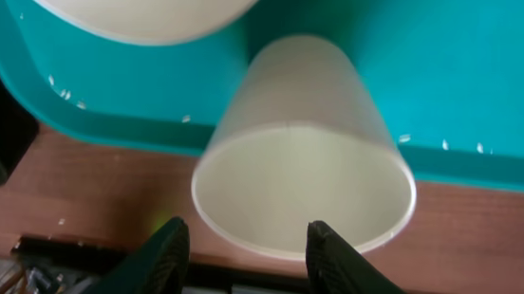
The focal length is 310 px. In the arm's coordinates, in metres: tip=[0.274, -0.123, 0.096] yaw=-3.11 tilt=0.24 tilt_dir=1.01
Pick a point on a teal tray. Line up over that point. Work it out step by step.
Teal tray: pixel (436, 18)
Spot straight below the gripper: (272, 76)
Gap right in the image: about 0.075 m
Gap up in the image: about 0.039 m
Image right, in the arm's axes = (cos(yaw), sin(yaw)) = (cos(-3.11), sin(-3.11)) = (-1.000, -0.032)
Image up, in the arm's axes = (-sin(yaw), cos(yaw)) = (0.032, -1.000)
Move = gap right * image right + gap up * image up = 0.075 * (-1.000, -0.032) + 0.039 * (0.032, -1.000) = (-0.074, -0.041) m
Target = tip + move = (0.274, -0.123) + (-0.074, -0.041) = (0.200, -0.164) m
Distance to move = sqrt((-0.074)^2 + (-0.041)^2) = 0.085 m
Already lined up (within 0.02 m)? 0.085 >= 0.02, so no
